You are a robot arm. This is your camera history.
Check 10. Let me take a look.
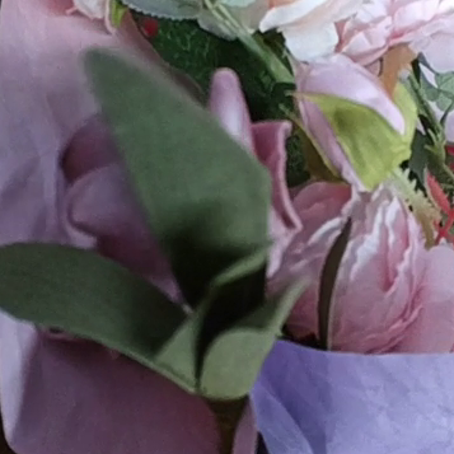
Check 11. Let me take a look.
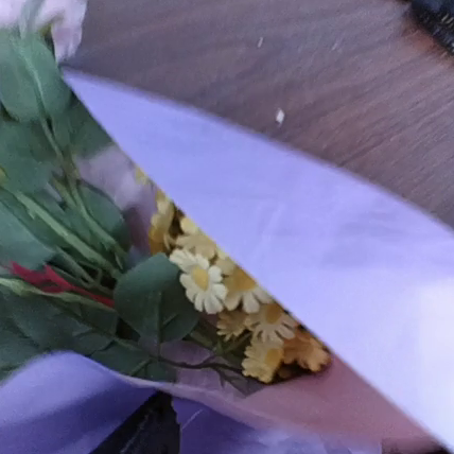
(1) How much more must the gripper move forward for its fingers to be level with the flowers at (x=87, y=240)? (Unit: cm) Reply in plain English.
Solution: The forward distance from the fingertips along the gripper's pointing direction to the flowers at (x=87, y=240) is 5.2 centimetres.
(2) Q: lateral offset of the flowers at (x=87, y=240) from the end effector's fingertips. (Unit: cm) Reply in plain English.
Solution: The lateral shift required before the jaws line up with the flowers at (x=87, y=240) is 7.7 centimetres to the left.
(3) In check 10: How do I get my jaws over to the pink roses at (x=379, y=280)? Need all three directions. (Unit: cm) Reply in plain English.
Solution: The gripper-frame move from the fingertips to the pink roses at (x=379, y=280) is 3.4 centimetres to the right, 3.8 centimetres up and 1.6 centimetres forward.
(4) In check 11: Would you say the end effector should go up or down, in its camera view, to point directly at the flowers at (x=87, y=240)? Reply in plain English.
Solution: Seen from the hand camera, aiming at the flowers at (x=87, y=240) calls for a shift up.
